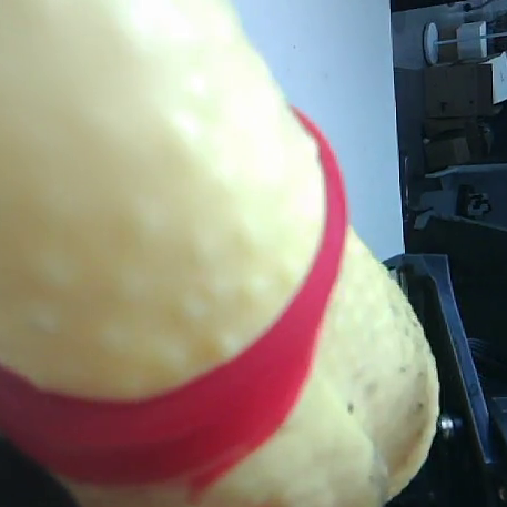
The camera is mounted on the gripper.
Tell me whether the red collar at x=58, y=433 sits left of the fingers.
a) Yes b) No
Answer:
a)
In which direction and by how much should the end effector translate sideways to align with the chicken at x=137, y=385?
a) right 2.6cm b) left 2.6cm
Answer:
b)
